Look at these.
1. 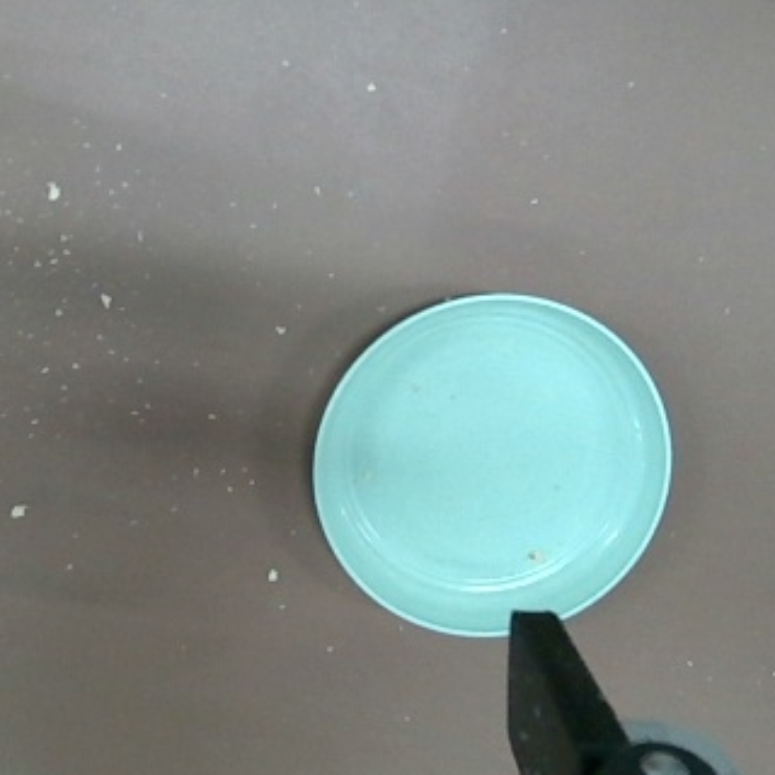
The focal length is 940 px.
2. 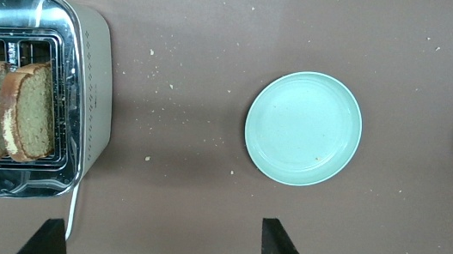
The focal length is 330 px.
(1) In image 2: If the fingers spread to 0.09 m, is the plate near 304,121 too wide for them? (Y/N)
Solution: Y
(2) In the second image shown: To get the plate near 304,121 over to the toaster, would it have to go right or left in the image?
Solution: Left
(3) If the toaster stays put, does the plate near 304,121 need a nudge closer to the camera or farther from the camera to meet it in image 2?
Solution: Closer
